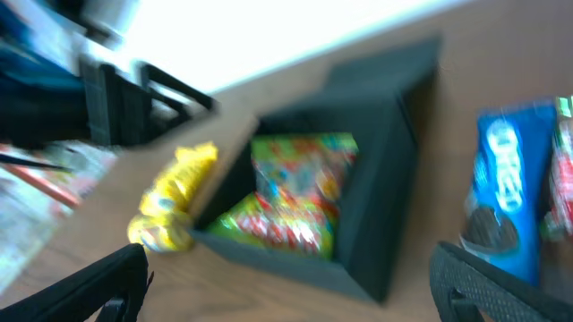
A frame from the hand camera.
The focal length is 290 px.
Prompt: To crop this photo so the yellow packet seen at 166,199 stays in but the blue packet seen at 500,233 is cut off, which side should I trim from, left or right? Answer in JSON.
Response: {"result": "right"}

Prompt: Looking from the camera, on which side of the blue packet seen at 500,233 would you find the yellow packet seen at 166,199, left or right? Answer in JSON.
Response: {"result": "left"}

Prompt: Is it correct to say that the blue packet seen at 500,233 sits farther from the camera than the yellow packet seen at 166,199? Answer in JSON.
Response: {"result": "no"}

